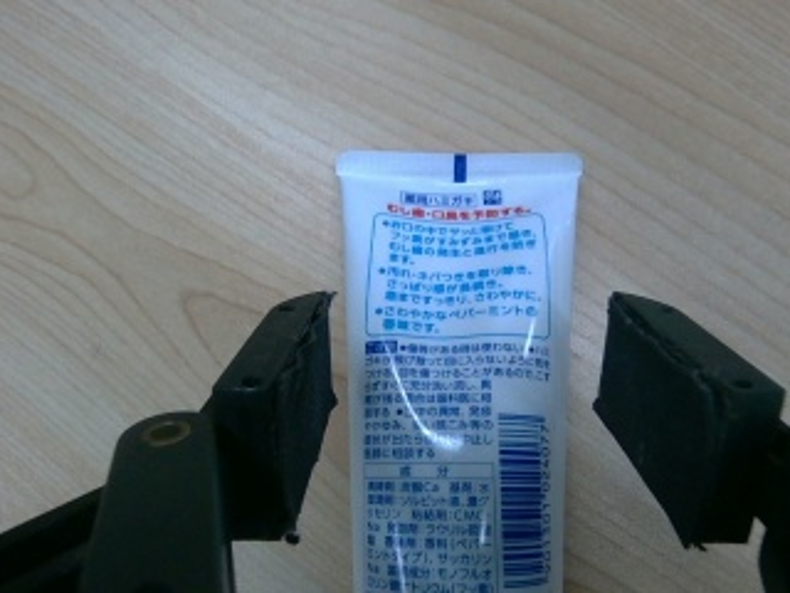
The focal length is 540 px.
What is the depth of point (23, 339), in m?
0.139
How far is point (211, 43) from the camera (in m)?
0.149
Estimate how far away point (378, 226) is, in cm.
13.0
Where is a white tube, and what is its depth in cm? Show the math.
Pixel: (457, 371)
Endpoints: (349, 371), (566, 371)
Span in the image = 566 - 349 = 217 px
Actual span ≈ 4.7 cm
Depth = focal length × actual span / span in the image = 540 × 4.7 / 217 = 11.7 cm
